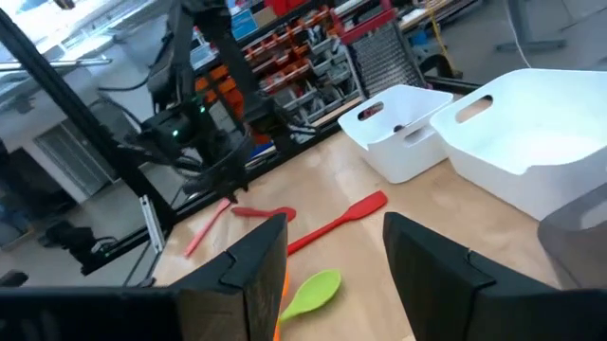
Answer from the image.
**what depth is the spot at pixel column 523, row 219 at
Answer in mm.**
303

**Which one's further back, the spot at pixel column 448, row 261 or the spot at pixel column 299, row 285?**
spot at pixel column 299, row 285

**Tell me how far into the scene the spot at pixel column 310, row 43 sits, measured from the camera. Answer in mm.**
2176

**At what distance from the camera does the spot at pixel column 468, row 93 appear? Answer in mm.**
585

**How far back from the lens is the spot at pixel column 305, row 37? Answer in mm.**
2181

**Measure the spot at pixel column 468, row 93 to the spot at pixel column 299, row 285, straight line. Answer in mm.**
478

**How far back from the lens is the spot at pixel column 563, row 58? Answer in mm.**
2172

